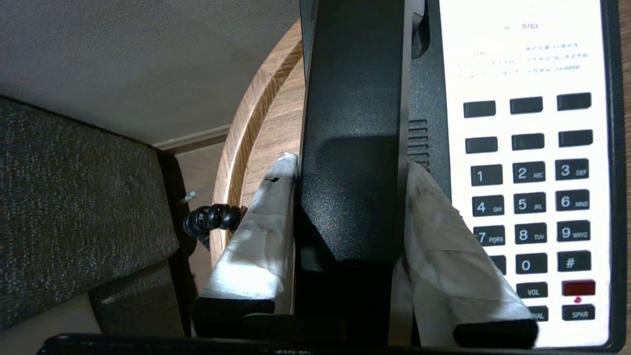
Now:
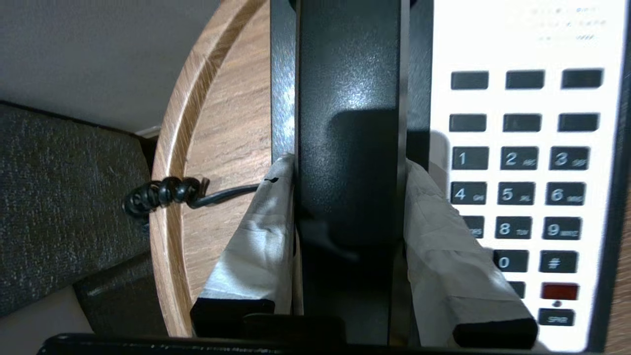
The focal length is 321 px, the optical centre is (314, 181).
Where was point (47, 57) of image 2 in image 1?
[92, 68]
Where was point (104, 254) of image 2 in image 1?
[121, 262]
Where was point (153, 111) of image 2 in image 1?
[174, 124]
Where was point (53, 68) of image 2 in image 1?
[95, 79]
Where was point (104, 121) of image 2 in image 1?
[127, 131]
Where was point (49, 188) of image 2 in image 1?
[76, 193]
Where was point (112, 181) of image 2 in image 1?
[130, 190]
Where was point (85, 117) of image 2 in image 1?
[110, 127]
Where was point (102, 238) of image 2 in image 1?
[120, 246]
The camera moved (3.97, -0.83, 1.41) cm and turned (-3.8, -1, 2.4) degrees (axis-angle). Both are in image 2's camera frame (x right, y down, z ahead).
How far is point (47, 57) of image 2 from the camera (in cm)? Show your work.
In image 1: (92, 68)
Lens distortion: small
Without the rotation = (92, 68) rotated by (3.8, 1, -2.4) degrees = (90, 55)
Parallax in x = 90 - 47 = 43 px
Pixels from centre = 90 - 314 = -224 px
Depth = (focal length · move right - pixels from centre · move ahead) / parallax = (321 · 3.97 - (-224) · 1.41) / 43 = (1274.37 - (-315.84)) / 43 = 1590.21 / 43 = 37.0 cm
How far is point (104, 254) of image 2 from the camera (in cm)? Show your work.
In image 1: (121, 262)
Lens distortion: small
Without the rotation = (121, 262) rotated by (3.8, 1, -2.4) degrees = (134, 247)
Parallax in x = 134 - 104 = 30 px
Pixels from centre = 134 - 314 = -180 px
Depth = (focal length · move right - pixels from centre · move ahead) / parallax = (321 · 3.97 - (-180) · 1.41) / 30 = (1274.37 - (-253.8)) / 30 = 1528.17 / 30 = 50.9 cm
